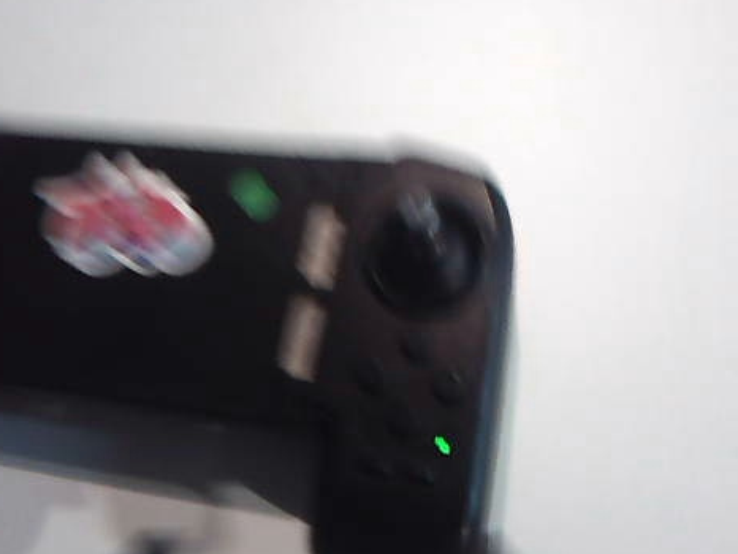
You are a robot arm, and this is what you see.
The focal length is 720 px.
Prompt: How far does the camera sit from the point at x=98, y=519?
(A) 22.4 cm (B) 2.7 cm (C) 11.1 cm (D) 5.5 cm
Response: A

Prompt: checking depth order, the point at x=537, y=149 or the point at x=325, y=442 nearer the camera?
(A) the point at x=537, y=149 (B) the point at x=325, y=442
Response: B

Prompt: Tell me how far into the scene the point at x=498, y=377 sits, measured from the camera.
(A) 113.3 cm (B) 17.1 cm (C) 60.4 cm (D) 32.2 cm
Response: B

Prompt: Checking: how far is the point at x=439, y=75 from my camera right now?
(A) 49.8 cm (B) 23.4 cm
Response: B

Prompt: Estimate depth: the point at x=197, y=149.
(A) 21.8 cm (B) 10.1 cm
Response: A

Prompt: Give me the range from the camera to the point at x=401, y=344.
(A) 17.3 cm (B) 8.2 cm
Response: A

